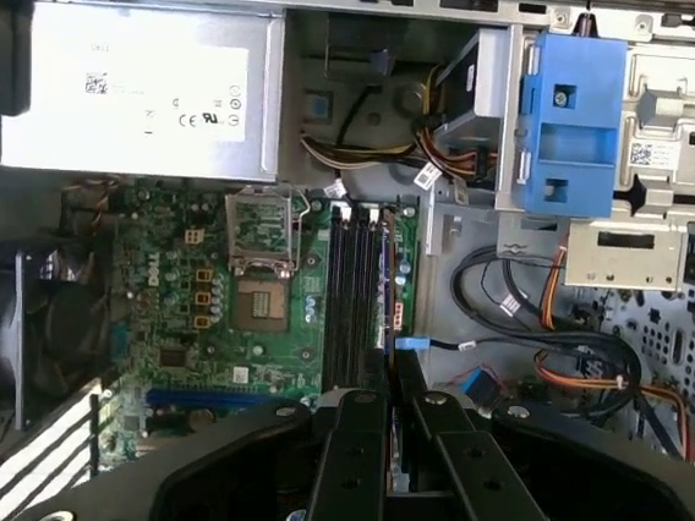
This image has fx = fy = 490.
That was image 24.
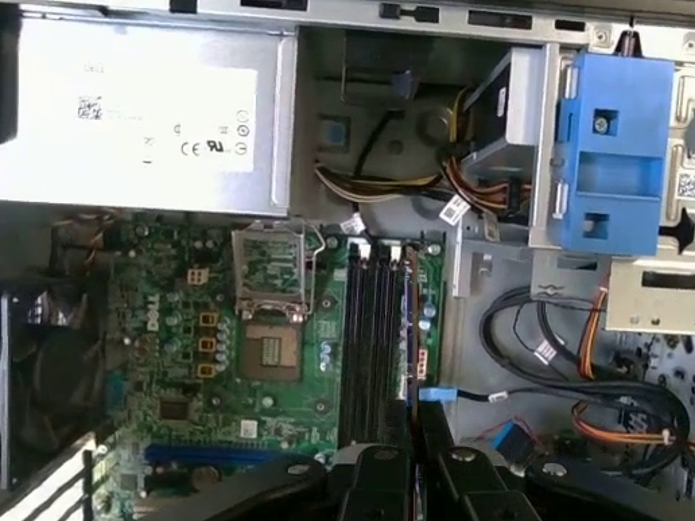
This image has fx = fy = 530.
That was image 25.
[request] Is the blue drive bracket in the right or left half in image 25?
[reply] Right
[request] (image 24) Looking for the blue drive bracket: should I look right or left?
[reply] Right
